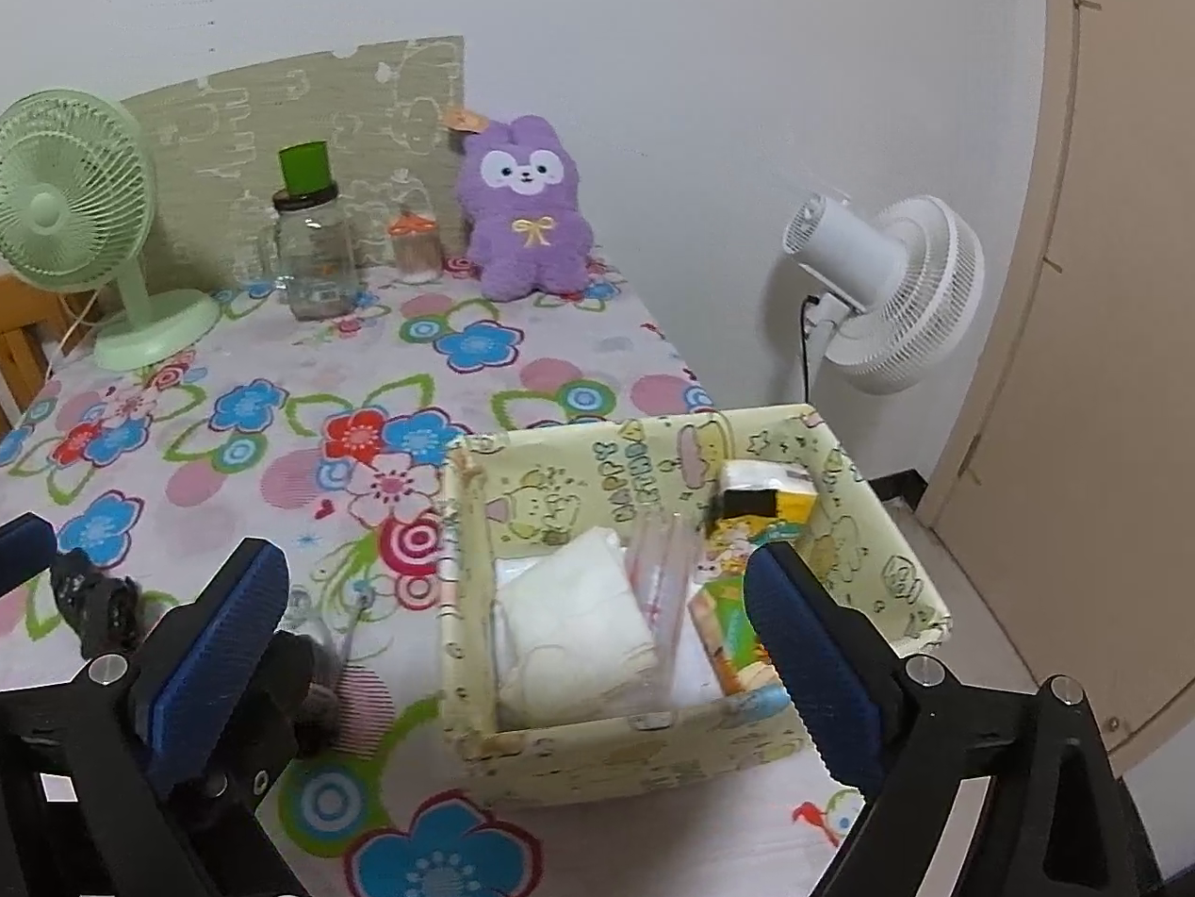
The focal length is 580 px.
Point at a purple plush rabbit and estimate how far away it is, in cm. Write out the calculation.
Position in the image: (527, 210)
Edges: (465, 220), (578, 201)
Span in pixels = sqrt((578 - 465)**2 + (220 - 201)**2) = 115 px
Real span ~ 12.6 cm
Depth = focal length * real span / span in pixels = 580 * 12.6 / 115 = 63.5 cm
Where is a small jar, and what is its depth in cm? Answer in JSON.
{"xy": [414, 243], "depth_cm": 64.0}
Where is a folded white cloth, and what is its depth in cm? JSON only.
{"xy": [577, 625], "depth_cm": 23.6}
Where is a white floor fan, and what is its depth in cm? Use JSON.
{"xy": [888, 295], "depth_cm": 62.9}
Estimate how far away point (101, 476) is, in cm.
40.3
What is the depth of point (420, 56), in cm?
59.8
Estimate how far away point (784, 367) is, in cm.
93.4
